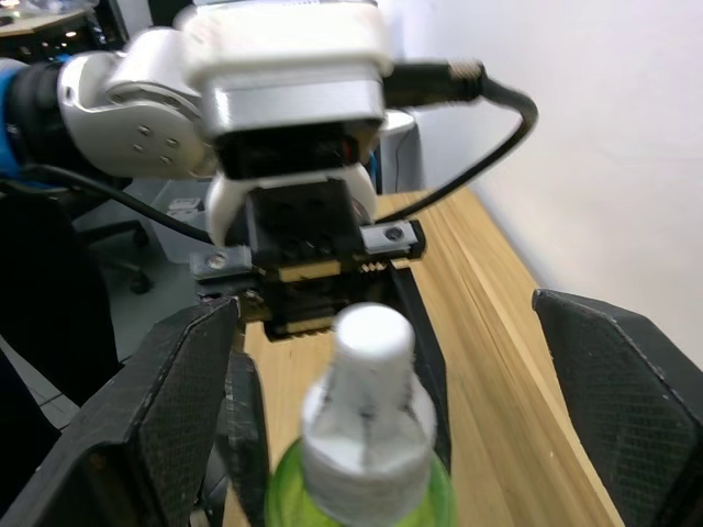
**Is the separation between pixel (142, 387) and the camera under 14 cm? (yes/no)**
yes

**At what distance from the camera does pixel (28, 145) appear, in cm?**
Pixel (28, 145) is at a depth of 21.2 cm.

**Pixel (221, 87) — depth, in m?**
Pixel (221, 87) lies at roughly 0.093 m from the camera.

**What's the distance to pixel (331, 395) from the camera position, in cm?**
From the lens, pixel (331, 395) is about 8.6 cm away.

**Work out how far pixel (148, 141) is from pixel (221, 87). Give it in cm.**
Pixel (148, 141) and pixel (221, 87) sit about 13.8 cm from each other.

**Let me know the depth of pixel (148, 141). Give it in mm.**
From the viewpoint of this photo, pixel (148, 141) is 209 mm away.

